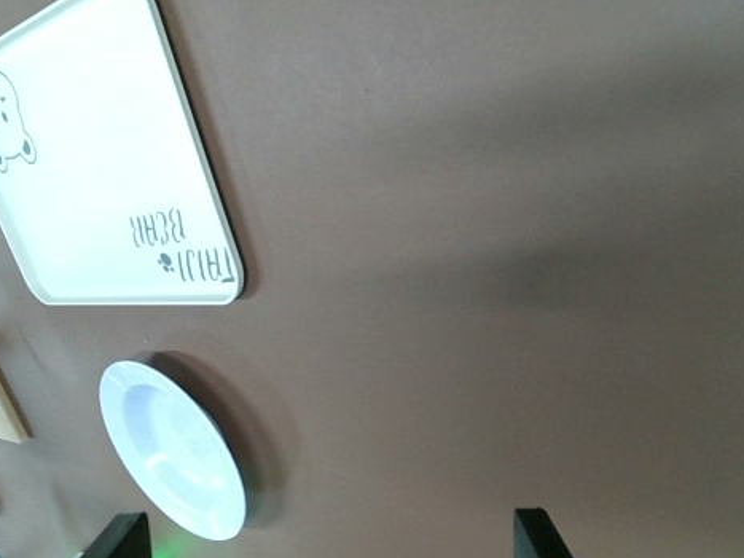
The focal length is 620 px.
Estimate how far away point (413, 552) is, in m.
0.534
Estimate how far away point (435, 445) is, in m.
0.465
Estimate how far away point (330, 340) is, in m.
0.484
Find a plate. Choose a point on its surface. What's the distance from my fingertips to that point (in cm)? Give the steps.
Where the fingertips would meet: pixel (334, 519), depth ≈ 16.4 cm
Plate: pixel (171, 447), depth ≈ 69.4 cm
Forward = object depth − fingertip depth = 69.4 − 16.4 = 53.0 cm
Right of the fingertips ≈ -21.9 cm
Down from the fingertips ≈ 11.3 cm
Distance = √(forward² + right² + down²) = √(53.0² + (-21.9)² + 11.3²) = 58.4 cm
